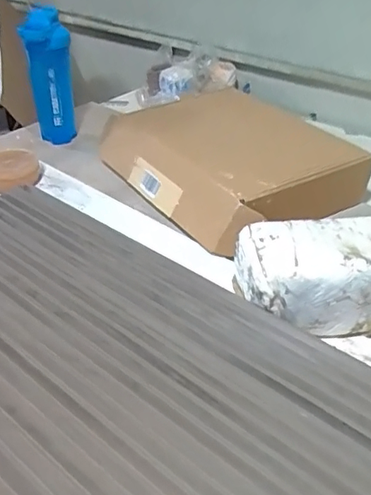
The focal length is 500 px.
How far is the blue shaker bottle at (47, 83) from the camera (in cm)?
94.9
